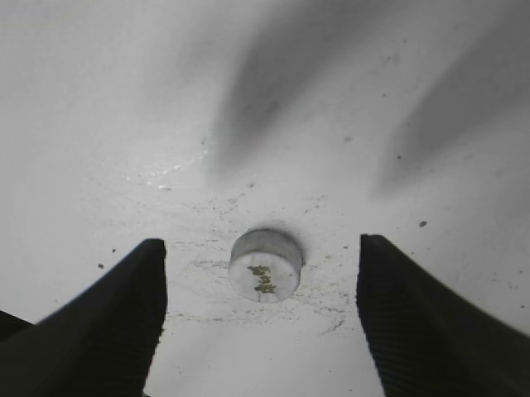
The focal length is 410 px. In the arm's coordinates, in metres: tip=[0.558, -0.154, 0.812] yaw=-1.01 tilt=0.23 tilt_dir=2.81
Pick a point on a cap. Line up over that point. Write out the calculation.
Cap: pixel (265, 263)
Going straight down, the gripper lands at: (279, 198)
Offset right in the picture: about -0.003 m
Offset up in the picture: about -0.024 m
Picture right, in the arm's axes = (cos(yaw), sin(yaw)) = (cos(-1.01), sin(-1.01)) = (0.532, -0.847)
Picture up, in the arm's axes = (-sin(yaw), cos(yaw)) = (0.847, 0.532)
Move = offset right * picture right + offset up * picture up = -0.003 * (0.532, -0.847) + (-0.024) * (0.847, 0.532) = (-0.022, -0.010) m
Goal = tip + move = (0.558, -0.154) + (-0.022, -0.010) = (0.536, -0.164) m
Distance to move = sqrt((-0.022)^2 + (-0.010)^2) = 0.024 m
Lined up before the move (within 0.02 m)? 0.024 >= 0.02, so no
